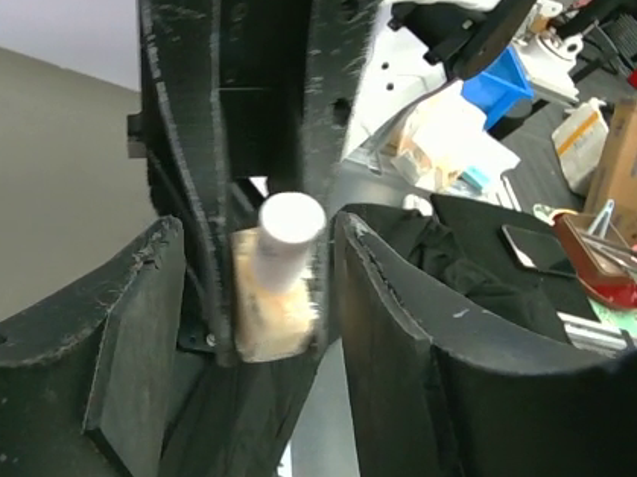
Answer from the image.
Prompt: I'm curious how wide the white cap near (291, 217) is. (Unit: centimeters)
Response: 1.5 centimeters

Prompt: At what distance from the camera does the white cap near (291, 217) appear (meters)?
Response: 0.150 meters

